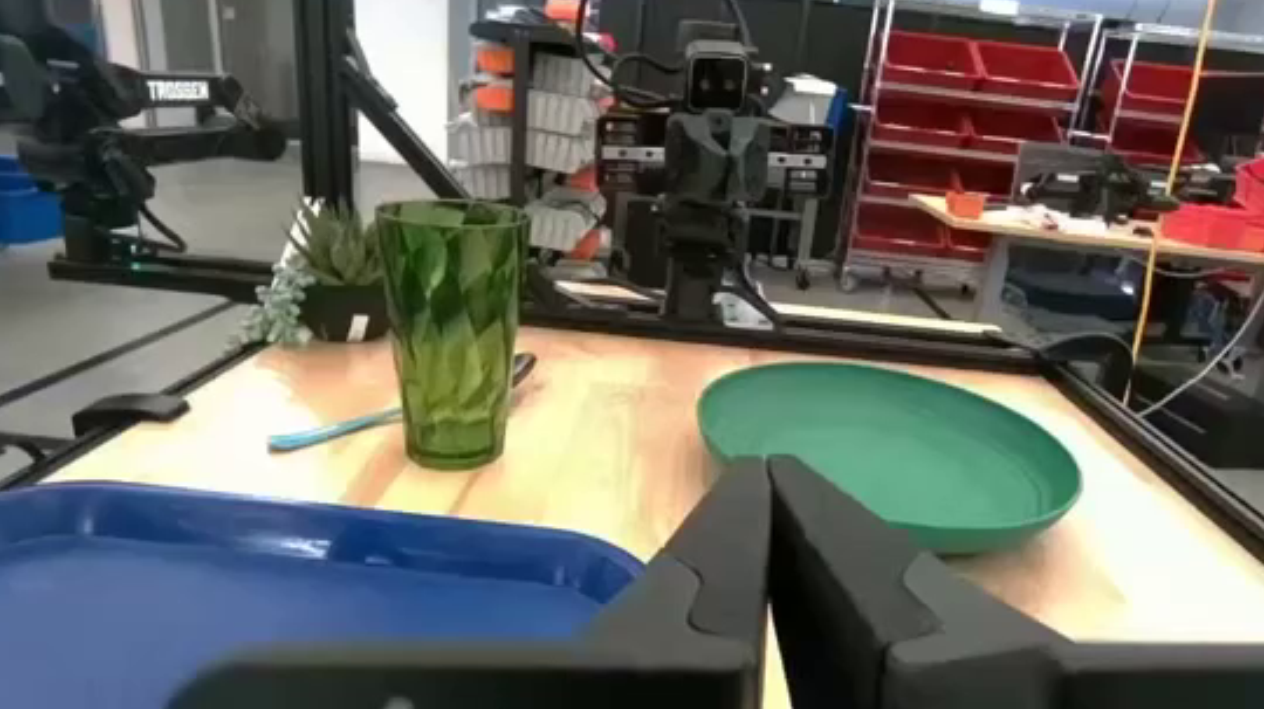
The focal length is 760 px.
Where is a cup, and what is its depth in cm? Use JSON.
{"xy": [452, 242], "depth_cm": 42.3}
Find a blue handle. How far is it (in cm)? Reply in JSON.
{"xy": [296, 441], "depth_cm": 48.0}
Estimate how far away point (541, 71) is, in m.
2.67
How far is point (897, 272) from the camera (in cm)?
487.2
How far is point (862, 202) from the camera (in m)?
4.53
